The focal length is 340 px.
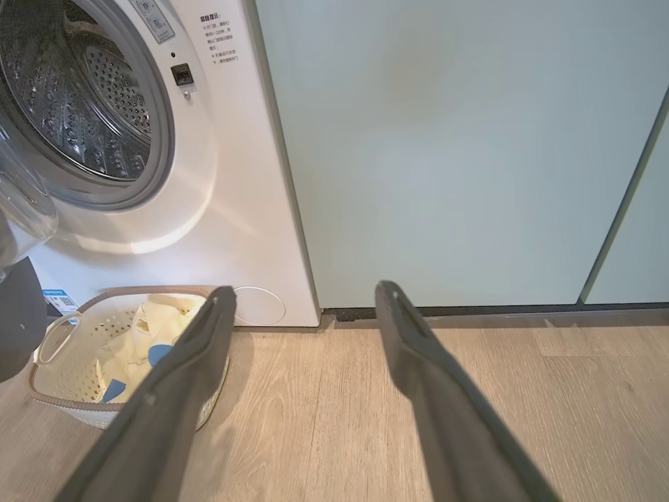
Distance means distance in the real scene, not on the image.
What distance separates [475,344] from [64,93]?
83.8 centimetres

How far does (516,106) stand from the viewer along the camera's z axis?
0.377 m

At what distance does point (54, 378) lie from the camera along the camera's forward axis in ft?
1.691

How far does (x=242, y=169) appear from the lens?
44.1 centimetres

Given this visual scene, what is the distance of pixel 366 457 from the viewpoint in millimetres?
489

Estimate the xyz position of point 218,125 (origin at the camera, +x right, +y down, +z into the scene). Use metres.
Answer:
(-0.141, -0.152, 0.404)

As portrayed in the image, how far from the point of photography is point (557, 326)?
0.643m

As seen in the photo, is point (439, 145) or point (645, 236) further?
point (645, 236)

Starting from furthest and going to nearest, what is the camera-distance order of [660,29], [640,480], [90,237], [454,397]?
[90,237], [640,480], [660,29], [454,397]

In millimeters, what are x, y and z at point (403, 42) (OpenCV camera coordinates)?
(68, -208, 343)

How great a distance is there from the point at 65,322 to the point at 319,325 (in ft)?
1.513

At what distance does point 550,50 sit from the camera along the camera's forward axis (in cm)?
34.2

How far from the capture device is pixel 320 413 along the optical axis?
1.784 feet

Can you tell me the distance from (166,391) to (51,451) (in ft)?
2.397

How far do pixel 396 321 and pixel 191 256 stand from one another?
1.751 feet

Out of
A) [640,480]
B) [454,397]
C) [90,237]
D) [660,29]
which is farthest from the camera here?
[90,237]

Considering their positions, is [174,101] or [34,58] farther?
[34,58]

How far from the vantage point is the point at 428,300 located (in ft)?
1.913

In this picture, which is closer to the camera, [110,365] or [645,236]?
[645,236]

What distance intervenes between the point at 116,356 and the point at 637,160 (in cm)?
82.4

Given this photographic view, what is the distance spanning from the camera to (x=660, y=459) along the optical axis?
0.458m

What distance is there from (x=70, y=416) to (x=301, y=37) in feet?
2.421

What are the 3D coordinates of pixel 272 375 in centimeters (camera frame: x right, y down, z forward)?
(-11.1, 22.3, 60.4)
